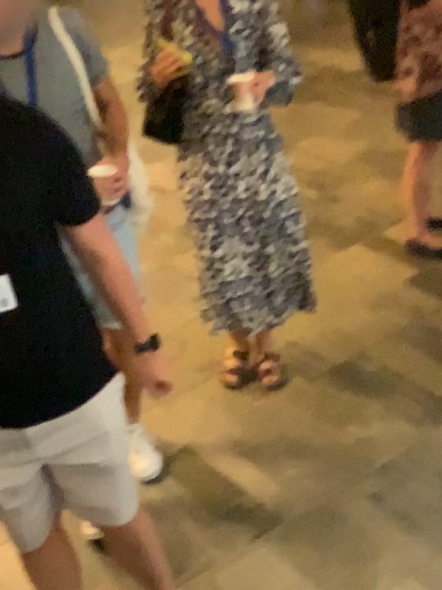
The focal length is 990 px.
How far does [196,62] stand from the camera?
3.35 meters

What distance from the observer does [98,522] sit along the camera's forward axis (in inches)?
95.3

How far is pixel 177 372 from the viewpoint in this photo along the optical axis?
393cm

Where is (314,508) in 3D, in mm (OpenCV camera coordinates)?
(298, 685, 3126)

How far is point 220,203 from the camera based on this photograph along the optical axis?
3.53m

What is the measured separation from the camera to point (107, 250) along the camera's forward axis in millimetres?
2243

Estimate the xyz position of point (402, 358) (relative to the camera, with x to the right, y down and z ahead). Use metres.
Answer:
(0.70, 0.24, 3.75)

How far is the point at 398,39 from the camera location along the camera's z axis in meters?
4.00

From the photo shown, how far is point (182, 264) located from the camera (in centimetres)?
497

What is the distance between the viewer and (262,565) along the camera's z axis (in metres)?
2.94

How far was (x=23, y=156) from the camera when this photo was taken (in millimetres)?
1975

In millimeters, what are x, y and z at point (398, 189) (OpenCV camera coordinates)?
(893, -529, 4983)
